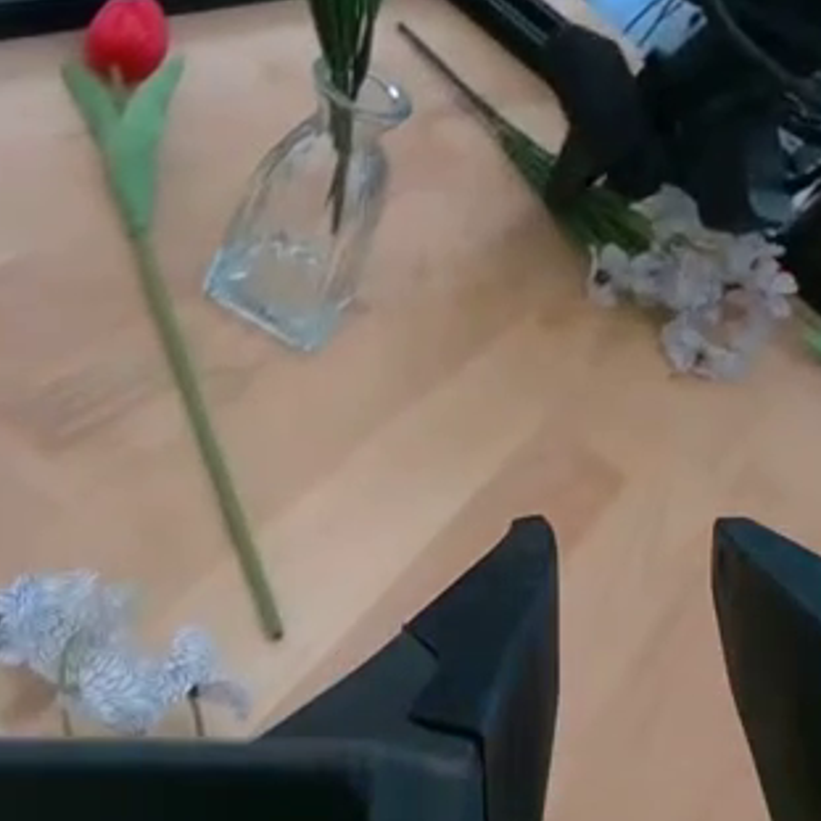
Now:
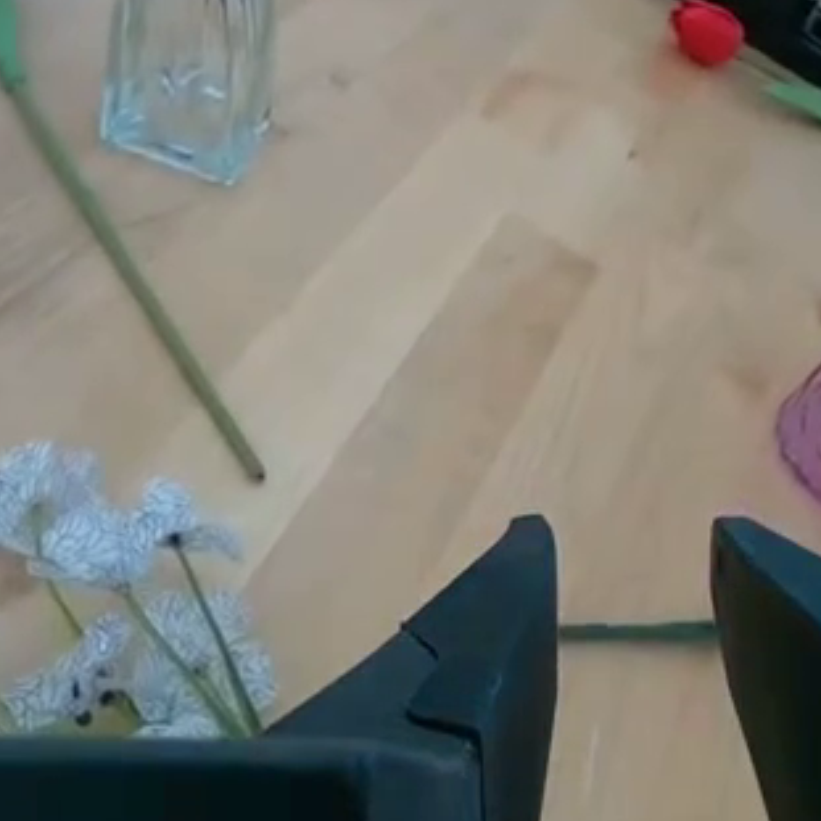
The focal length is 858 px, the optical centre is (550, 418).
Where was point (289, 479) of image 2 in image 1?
[304, 641]
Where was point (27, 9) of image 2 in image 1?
[163, 168]
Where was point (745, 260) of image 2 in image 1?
[763, 494]
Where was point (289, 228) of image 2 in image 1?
[350, 399]
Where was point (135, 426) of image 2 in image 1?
[173, 566]
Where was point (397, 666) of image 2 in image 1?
on the gripper
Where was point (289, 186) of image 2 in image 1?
[357, 359]
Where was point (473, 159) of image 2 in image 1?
[527, 360]
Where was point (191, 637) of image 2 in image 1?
hidden
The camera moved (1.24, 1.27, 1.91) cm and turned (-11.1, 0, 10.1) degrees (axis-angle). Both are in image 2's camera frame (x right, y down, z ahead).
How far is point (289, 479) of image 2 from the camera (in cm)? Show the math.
Match in image 1: (304, 641)
Lens distortion: small
Corrected for the turn = (304, 641) rotated by (11.1, 0, -10.1) degrees = (340, 509)
Parallax in x = 340 - 289 = 51 px
Pixels from centre = 340 - 550 = -210 px
Depth = (focal length · move right - pixels from centre · move ahead) / parallax = (858 · 1.24 - (-210) · 1.91) / 51 = (1063.92 - (-401.1)) / 51 = 1465.02 / 51 = 28.7 cm
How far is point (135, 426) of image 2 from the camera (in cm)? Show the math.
Match in image 1: (173, 566)
Lens distortion: small
Corrected for the turn = (173, 566) rotated by (11.1, 0, -10.1) degrees = (198, 461)
Parallax in x = 198 - 135 = 63 px
Pixels from centre = 198 - 550 = -352 px
Depth = (focal length · move right - pixels from centre · move ahead) / parallax = (858 · 1.24 - (-352) · 1.91) / 63 = (1063.92 - (-672.32)) / 63 = 1736.24 / 63 = 27.6 cm
